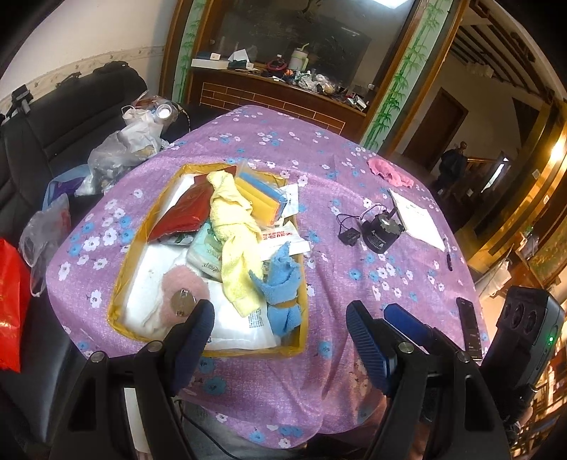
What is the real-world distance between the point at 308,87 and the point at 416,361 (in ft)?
4.603

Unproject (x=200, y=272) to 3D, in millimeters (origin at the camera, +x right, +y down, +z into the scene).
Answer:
(-80, 29, 209)

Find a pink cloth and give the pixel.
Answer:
(390,172)

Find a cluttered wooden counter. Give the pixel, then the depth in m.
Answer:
(284, 81), 1.055 m

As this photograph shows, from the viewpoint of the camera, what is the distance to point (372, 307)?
29.9 centimetres

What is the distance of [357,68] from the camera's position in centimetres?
101.0

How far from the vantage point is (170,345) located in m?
0.072

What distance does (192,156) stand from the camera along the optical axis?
391 mm

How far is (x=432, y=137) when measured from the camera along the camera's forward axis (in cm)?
341.1

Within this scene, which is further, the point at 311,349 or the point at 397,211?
the point at 397,211

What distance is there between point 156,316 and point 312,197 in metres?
0.362

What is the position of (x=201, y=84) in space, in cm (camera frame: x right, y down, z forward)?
(-53.3, -108.7, 111.0)

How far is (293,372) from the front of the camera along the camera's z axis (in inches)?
7.95

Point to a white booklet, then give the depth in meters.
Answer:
(418, 219), 0.548 meters

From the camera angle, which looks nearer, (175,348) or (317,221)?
(175,348)

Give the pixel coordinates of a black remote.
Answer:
(470, 327)

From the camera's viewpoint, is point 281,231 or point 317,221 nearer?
point 281,231

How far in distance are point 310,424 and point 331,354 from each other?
0.282 feet

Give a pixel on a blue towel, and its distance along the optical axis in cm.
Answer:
(284, 283), 17.7 cm

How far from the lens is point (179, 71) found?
3.677ft

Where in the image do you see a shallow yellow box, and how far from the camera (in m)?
(119, 283), 0.171 m

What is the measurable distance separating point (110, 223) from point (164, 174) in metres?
0.143

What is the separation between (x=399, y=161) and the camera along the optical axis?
135.81 inches
